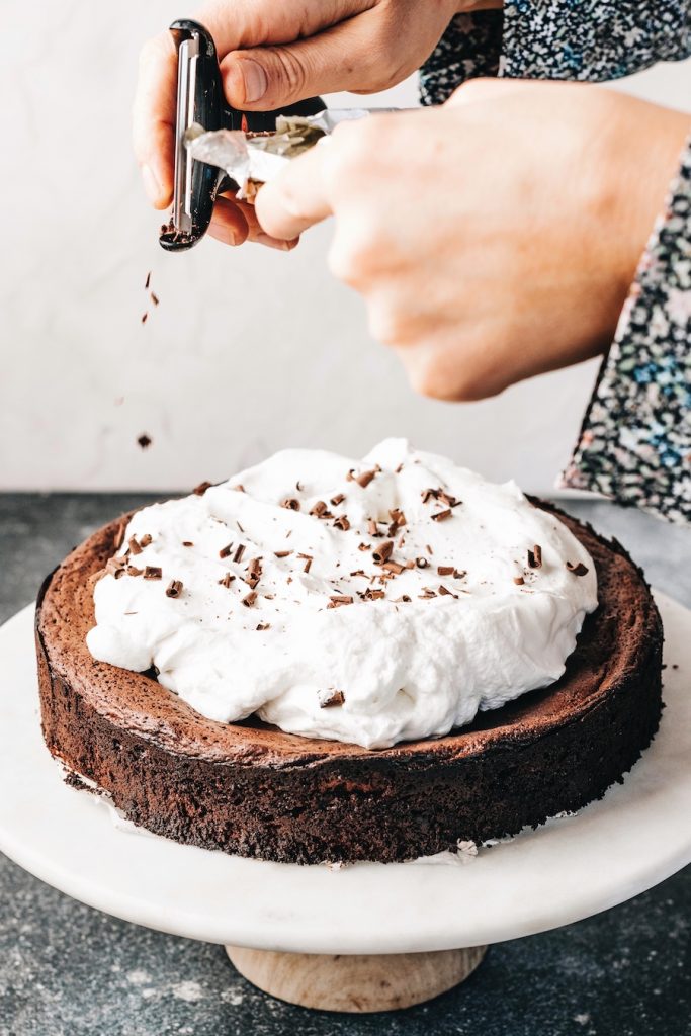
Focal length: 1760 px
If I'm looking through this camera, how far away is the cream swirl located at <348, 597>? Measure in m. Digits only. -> 0.643
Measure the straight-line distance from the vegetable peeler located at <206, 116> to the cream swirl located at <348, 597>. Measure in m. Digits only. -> 0.185
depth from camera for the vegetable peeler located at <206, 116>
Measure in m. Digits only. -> 0.650
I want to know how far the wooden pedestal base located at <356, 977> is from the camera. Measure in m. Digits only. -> 0.692
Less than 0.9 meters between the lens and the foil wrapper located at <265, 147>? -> Yes
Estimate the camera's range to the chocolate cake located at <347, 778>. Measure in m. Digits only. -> 0.608
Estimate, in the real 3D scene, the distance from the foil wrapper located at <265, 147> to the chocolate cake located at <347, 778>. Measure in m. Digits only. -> 0.217
